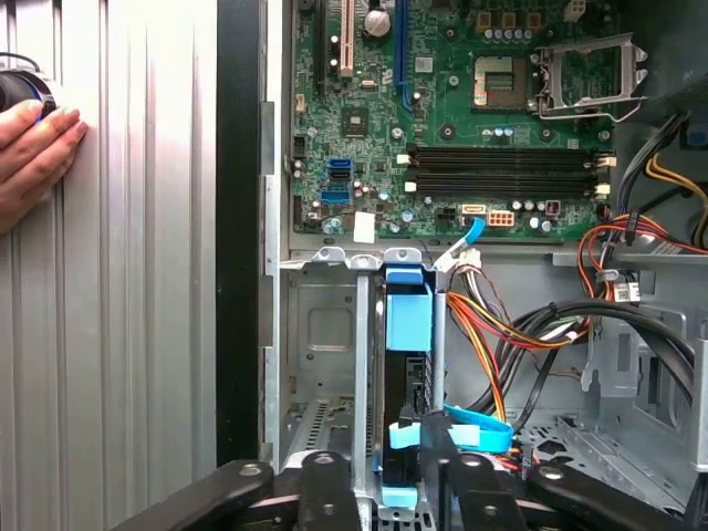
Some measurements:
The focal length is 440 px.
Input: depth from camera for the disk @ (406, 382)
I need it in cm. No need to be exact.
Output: Depth: 21 centimeters.
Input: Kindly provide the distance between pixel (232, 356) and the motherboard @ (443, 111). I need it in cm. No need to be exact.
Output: Around 25 centimeters, point to point.
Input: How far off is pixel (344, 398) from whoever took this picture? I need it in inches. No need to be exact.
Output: Its depth is about 14 inches.
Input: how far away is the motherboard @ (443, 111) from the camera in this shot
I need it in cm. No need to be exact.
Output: That's 34 centimeters.
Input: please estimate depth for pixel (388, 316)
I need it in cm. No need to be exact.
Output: About 20 centimeters from the camera.
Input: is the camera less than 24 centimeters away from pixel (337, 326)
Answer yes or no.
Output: no
